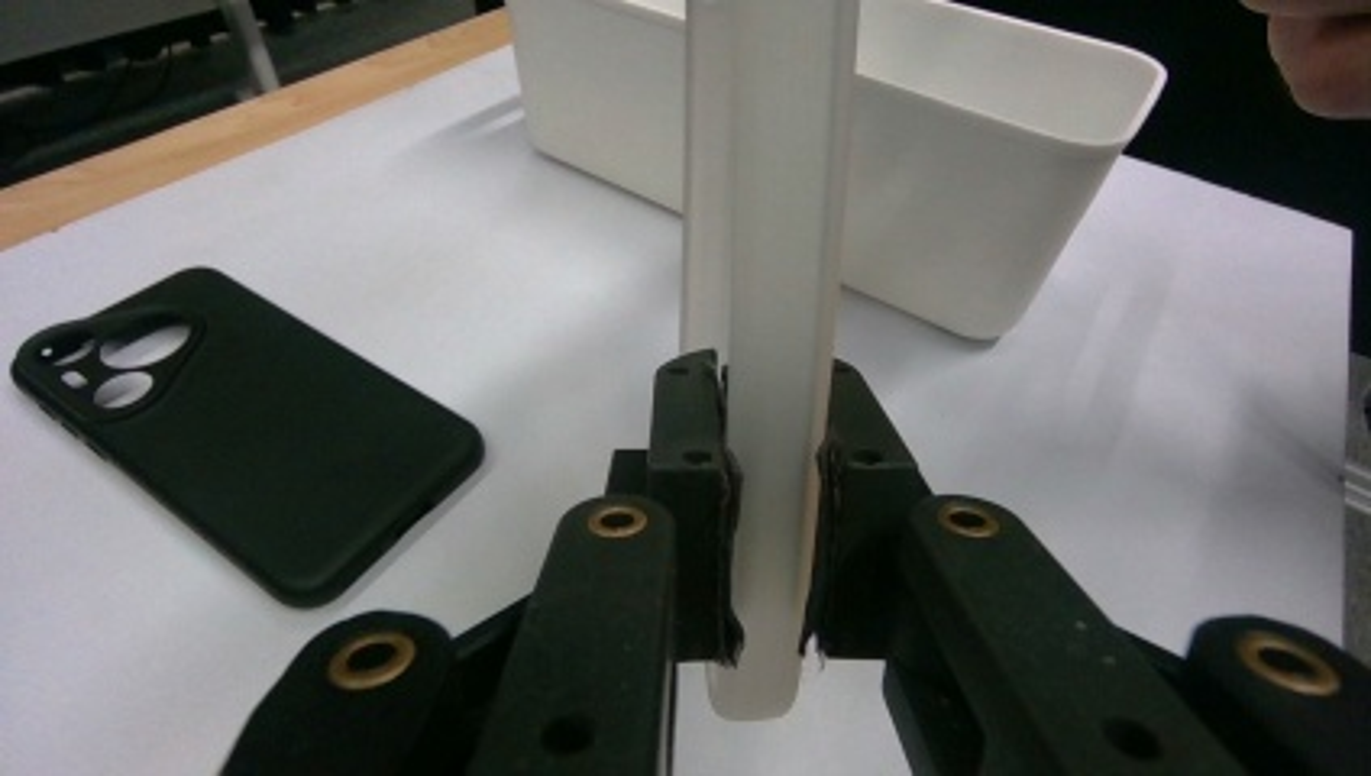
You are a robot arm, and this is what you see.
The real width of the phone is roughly 78 mm.
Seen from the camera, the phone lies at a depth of 224 mm.
